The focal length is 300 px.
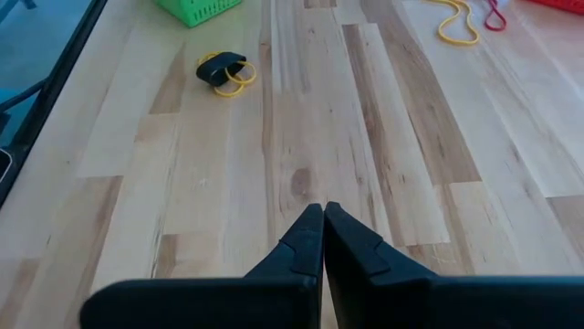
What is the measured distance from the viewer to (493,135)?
0.273 metres

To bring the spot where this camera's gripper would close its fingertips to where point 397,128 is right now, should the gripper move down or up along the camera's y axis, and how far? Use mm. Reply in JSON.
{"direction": "up", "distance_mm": 53}

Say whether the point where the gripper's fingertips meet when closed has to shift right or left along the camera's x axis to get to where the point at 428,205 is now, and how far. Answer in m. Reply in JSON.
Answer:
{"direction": "right", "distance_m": 0.095}

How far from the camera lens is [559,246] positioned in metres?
0.218

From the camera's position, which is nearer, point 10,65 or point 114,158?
point 114,158

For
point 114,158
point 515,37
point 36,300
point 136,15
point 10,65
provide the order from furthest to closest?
point 10,65, point 136,15, point 515,37, point 114,158, point 36,300

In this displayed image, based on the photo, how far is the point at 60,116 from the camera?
294 millimetres

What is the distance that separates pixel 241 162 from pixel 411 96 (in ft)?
0.602

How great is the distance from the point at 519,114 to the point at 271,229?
26.4 centimetres

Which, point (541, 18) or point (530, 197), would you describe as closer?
point (530, 197)

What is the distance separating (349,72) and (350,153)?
107 millimetres

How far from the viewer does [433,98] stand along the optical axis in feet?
0.983

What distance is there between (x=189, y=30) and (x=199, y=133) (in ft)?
0.557

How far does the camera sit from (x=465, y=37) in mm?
352

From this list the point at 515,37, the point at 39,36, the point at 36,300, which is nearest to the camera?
the point at 36,300

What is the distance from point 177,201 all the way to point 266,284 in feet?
0.755

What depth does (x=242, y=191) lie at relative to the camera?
9.72 inches

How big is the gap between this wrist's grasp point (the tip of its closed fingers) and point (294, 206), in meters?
0.131

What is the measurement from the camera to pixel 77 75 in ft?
1.071

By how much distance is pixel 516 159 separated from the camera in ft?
0.851

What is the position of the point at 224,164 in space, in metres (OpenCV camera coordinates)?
(-0.064, 0.000, 0.261)

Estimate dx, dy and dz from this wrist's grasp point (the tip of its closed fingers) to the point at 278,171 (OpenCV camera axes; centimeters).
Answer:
(-2.6, -1.3, 14.7)

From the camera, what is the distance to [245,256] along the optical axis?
0.218 meters

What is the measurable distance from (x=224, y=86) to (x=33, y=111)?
19.3 cm

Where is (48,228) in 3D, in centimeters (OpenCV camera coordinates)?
(-19.7, 5.0, 23.2)

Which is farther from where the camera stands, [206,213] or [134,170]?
[134,170]

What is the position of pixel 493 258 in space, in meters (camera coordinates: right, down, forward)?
(0.143, 0.068, 0.214)
